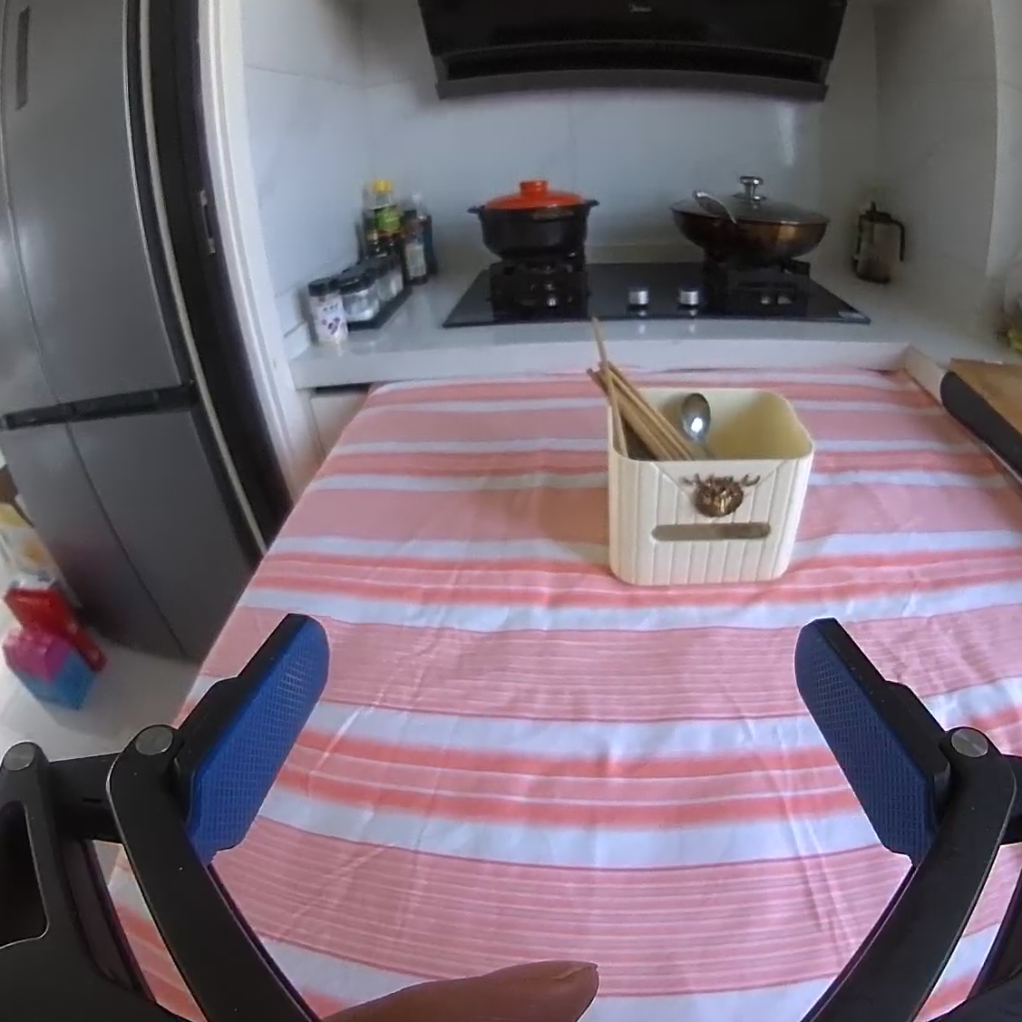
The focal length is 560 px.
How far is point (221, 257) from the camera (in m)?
0.680
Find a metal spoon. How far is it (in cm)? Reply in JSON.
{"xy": [696, 407], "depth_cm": 50.0}
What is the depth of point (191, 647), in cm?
118.2
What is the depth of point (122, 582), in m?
1.090
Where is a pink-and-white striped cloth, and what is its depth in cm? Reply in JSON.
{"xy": [540, 759], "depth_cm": 33.1}
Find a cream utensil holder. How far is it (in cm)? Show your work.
Location: (666, 534)
Edge pixels: (608, 486), (806, 486)
Size in the image = 806 - 608 = 198 px
Real size ≈ 15.6 cm
Depth = focal length × real size / size in the image = 560 × 15.6 / 198 = 44.1 cm
